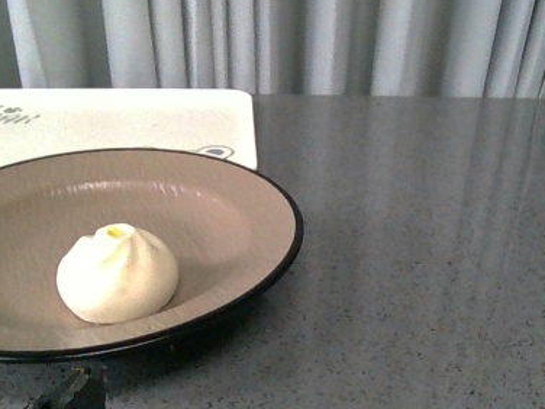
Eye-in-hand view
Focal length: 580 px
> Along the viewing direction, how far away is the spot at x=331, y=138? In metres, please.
0.592 metres.
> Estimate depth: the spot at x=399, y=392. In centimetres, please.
26.4 centimetres.
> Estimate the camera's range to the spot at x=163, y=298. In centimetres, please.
27.1 centimetres.
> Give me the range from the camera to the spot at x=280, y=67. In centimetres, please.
74.2 centimetres.
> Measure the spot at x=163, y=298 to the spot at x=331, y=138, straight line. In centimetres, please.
35.7 centimetres.
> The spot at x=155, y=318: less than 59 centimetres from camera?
Yes.
